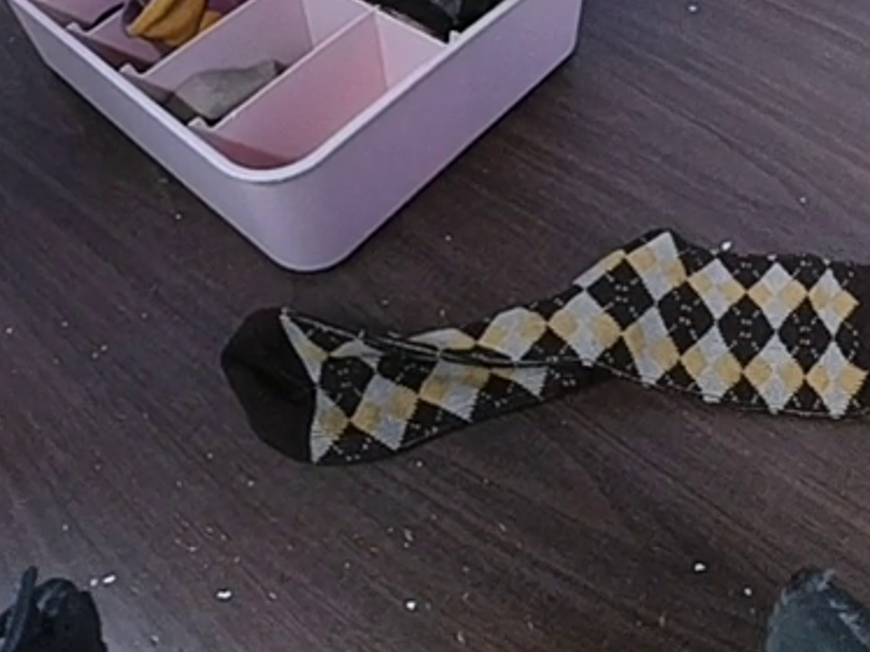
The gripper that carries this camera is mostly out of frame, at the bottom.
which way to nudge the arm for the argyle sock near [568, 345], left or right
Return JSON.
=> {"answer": "right"}
